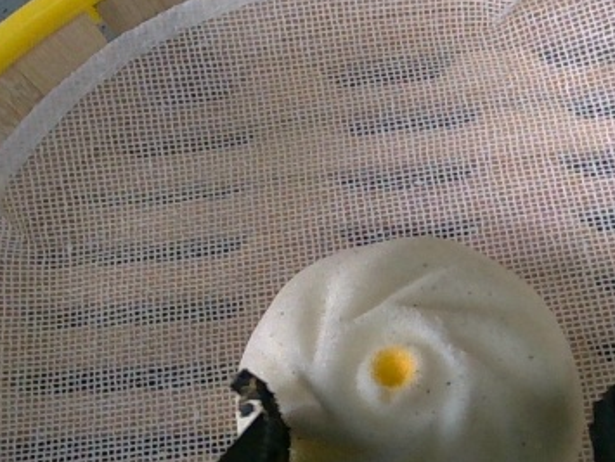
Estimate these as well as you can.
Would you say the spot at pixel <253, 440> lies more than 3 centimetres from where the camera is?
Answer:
yes
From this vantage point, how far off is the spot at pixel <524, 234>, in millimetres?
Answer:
Roughly 142 millimetres from the viewpoint.
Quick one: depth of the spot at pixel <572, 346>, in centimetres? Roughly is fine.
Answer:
Estimated at 13 centimetres.
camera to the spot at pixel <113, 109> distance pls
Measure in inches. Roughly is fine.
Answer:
6 inches, roughly.
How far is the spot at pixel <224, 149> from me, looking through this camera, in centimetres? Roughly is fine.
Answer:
Approximately 16 centimetres.
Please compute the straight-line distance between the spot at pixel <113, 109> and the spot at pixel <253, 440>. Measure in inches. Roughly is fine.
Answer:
~4 inches
